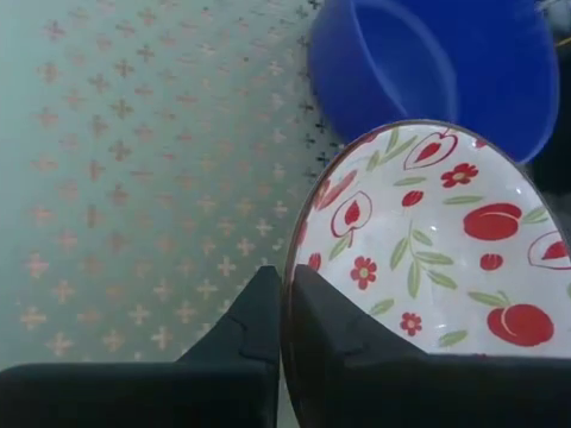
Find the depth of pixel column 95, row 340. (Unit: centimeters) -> The depth is 24.4cm.
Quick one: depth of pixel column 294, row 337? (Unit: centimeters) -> 8.8cm from the camera.
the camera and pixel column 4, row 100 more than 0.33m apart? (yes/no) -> No.
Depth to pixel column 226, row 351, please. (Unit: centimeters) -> Roughly 6.0cm.
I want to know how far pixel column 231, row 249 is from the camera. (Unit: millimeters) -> I'd estimate 305mm.
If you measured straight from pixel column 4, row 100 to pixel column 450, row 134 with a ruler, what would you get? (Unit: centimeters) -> Estimated: 26.7cm.
